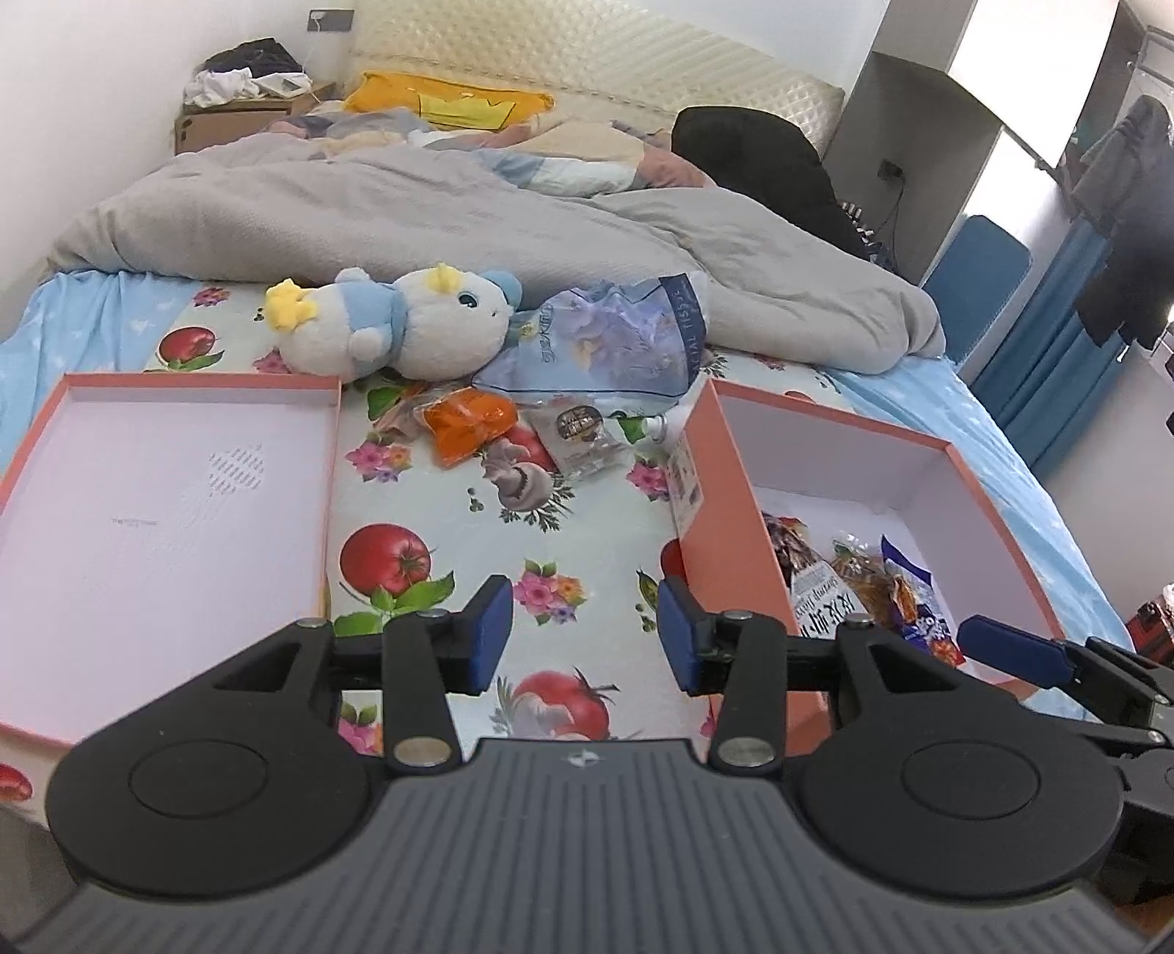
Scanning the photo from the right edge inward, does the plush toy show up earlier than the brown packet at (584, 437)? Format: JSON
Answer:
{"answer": "no"}
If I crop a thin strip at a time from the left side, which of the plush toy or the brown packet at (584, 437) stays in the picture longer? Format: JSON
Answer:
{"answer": "the brown packet"}
